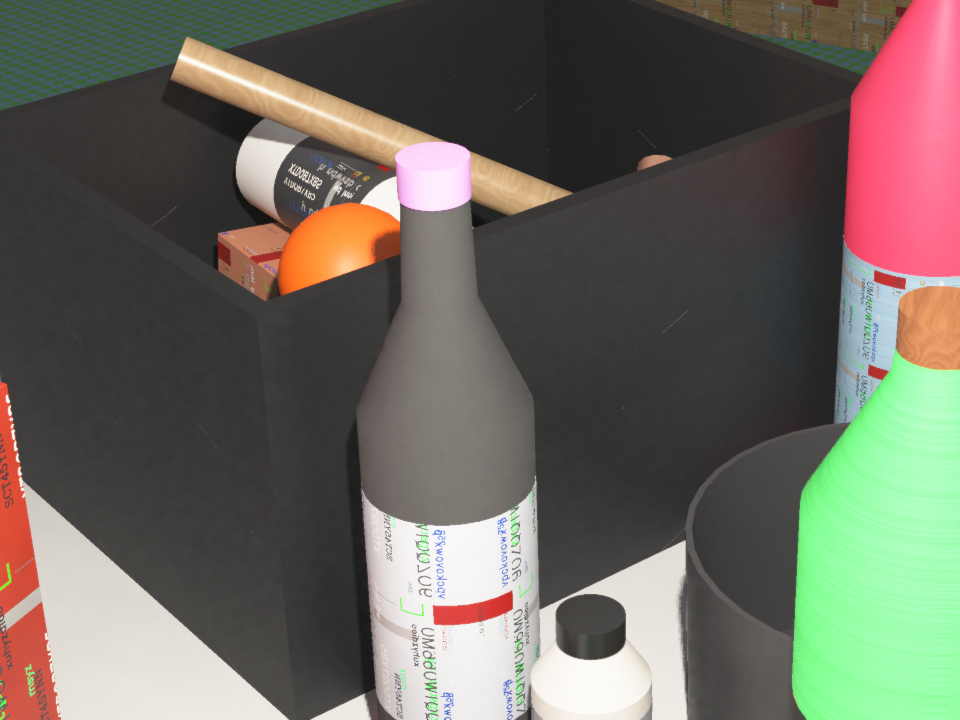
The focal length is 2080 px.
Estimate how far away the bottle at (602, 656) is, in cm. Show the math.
True span ≈ 4.3 cm
Opposite edges: (541, 656), (641, 656)
Span in the image = 641 − 541 = 100 px
Distance from the camera = focal length × true span / span in the image = 2080 × 4.3 / 100 = 89.4 cm
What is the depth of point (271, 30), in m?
4.132
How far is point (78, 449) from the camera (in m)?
1.115
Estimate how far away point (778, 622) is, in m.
1.040
